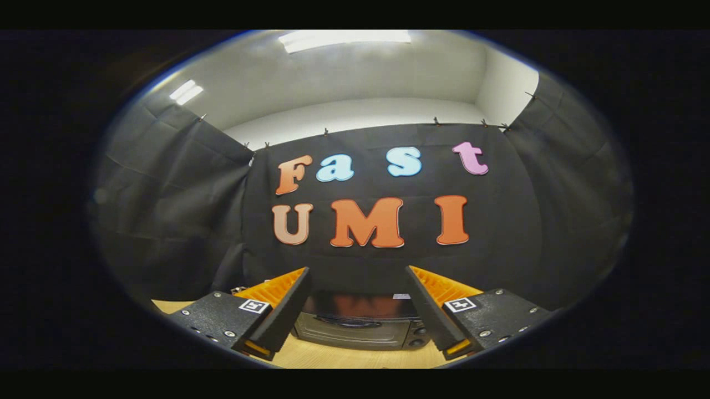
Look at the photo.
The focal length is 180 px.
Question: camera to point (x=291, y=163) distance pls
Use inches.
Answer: It's 47.0 in away.

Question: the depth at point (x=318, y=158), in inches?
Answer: That's 44.9 in.

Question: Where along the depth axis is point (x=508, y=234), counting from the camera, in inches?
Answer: The camera is 29.1 in from point (x=508, y=234).

